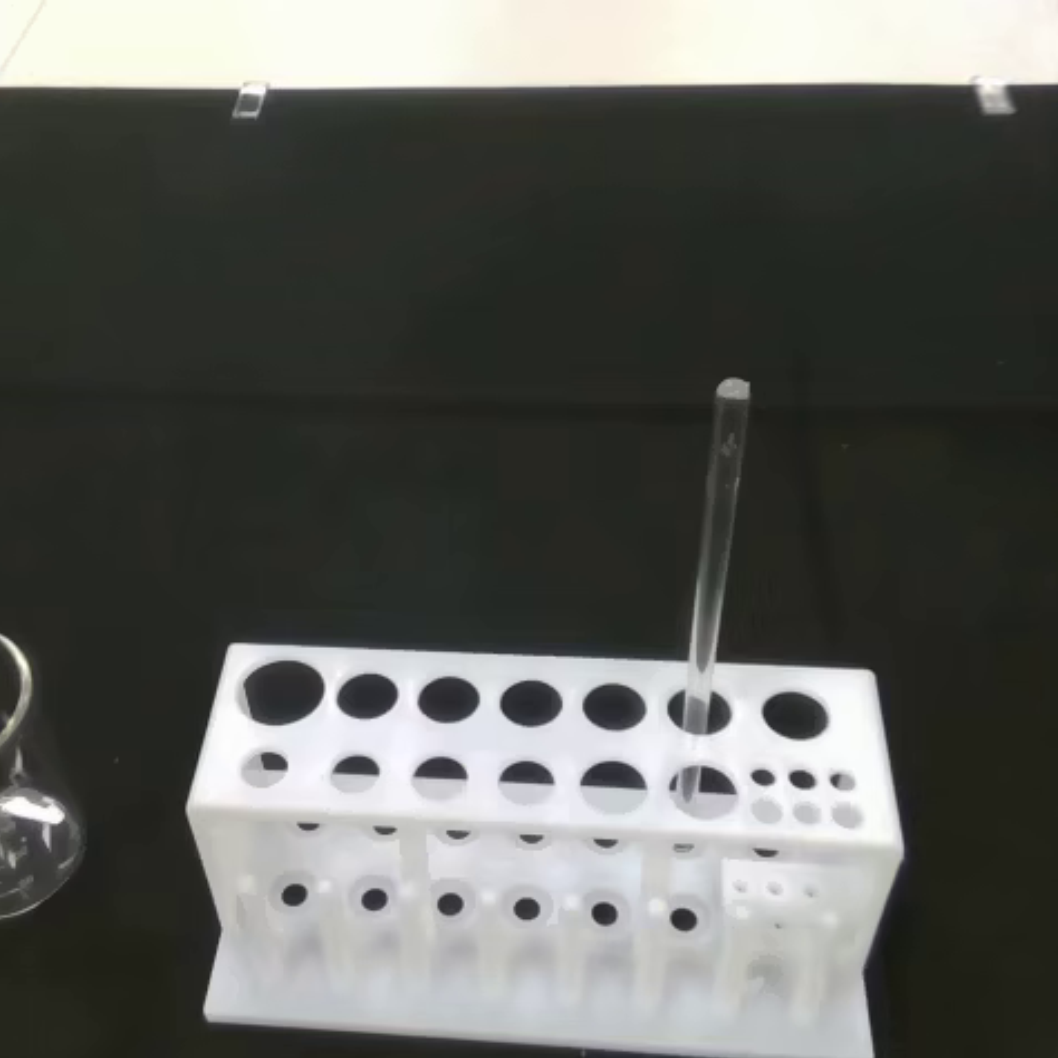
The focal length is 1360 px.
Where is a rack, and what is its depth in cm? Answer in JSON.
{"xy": [543, 860], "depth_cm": 51.6}
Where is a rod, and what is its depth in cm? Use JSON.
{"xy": [708, 559], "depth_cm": 38.0}
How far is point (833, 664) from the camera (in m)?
0.587
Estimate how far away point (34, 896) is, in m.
0.520
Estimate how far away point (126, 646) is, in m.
0.614
